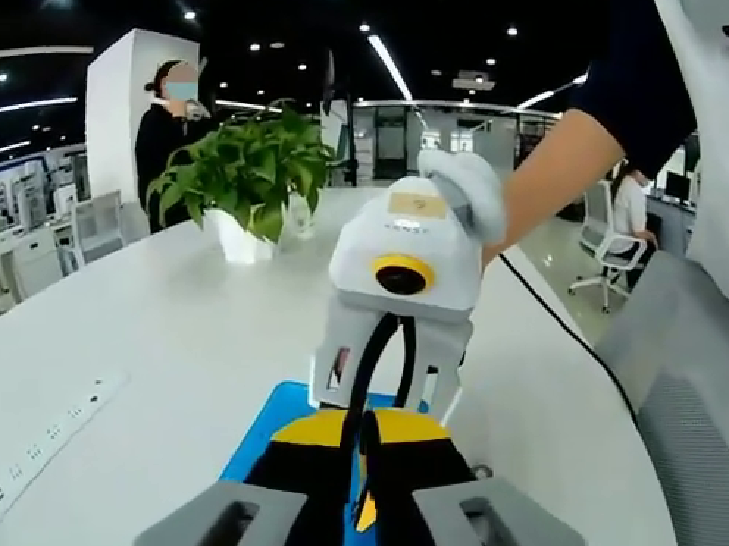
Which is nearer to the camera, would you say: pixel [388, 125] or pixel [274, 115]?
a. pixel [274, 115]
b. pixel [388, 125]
a
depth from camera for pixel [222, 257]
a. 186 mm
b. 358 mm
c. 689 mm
c
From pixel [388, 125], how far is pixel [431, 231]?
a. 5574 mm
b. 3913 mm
a
